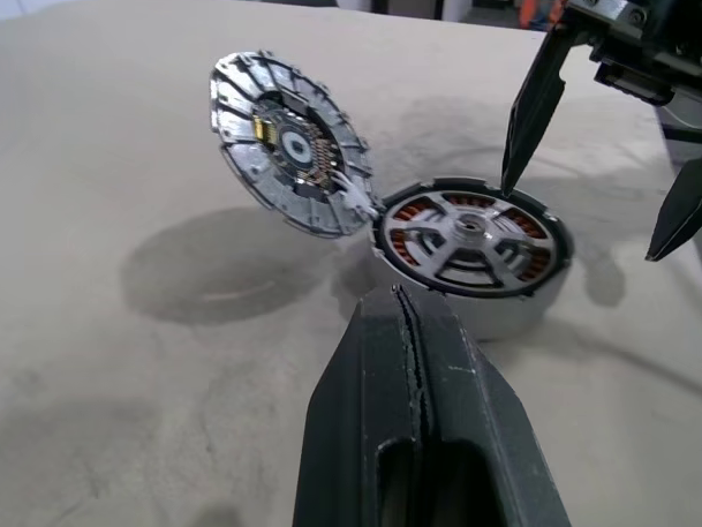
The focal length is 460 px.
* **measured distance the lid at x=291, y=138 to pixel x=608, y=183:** 20.2 centimetres
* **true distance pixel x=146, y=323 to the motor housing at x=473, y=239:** 15.0 centimetres
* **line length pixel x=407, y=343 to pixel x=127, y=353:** 15.6 centimetres
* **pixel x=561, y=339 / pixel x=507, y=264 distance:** 3.9 centimetres
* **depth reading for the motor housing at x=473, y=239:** 20.5 centimetres
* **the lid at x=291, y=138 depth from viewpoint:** 20.0 centimetres
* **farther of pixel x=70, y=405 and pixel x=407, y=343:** pixel x=70, y=405
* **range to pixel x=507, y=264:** 19.5 centimetres
